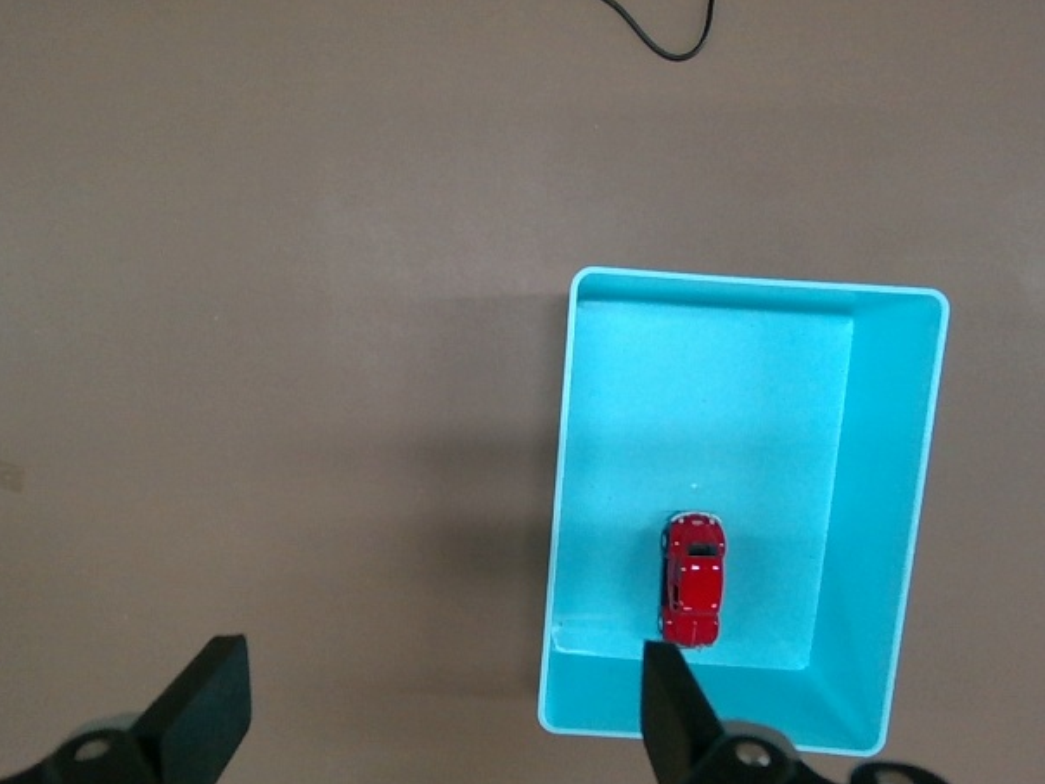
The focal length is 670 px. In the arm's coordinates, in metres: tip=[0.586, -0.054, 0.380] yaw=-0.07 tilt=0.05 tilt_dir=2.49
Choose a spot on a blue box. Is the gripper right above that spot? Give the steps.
Blue box: pixel (909, 516)
Where the gripper would land: (499, 448)
Offset right in the picture ≈ 0.271 m
Offset up in the picture ≈ -0.035 m
Picture right, in the arm's axes = (cos(yaw), sin(yaw)) = (cos(-0.07), sin(-0.07)) = (0.998, -0.070)
Picture up, in the arm's axes = (-sin(yaw), cos(yaw)) = (0.070, 0.998)
Move = offset right × picture right + offset up × picture up = 0.271 × (0.998, -0.070) + (-0.035) × (0.070, 0.998) = (0.268, -0.054) m
New position = tip + move = (0.586, -0.054) + (0.268, -0.054) = (0.854, -0.108) m
Distance to move = √(0.268² + (-0.054)²) = 0.273 m
Lined up (within 0.02 m)? 0.273 ≥ 0.02, so no
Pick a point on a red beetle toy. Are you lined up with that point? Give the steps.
Red beetle toy: pixel (691, 580)
Where the gripper would land: (499, 448)
Offset right in the picture ≈ 0.141 m
Offset up in the picture ≈ -0.092 m
Picture right, in the arm's axes = (cos(yaw), sin(yaw)) = (cos(-0.07), sin(-0.07)) = (0.998, -0.070)
Picture up, in the arm's axes = (-sin(yaw), cos(yaw)) = (0.070, 0.998)
Move = offset right × picture right + offset up × picture up = 0.141 × (0.998, -0.070) + (-0.092) × (0.070, 0.998) = (0.134, -0.102) m
New position = tip + move = (0.586, -0.054) + (0.134, -0.102) = (0.720, -0.156) m
Distance to move = √(0.134² + (-0.102)²) = 0.168 m
Lined up (within 0.02 m)? 0.168 ≥ 0.02, so no
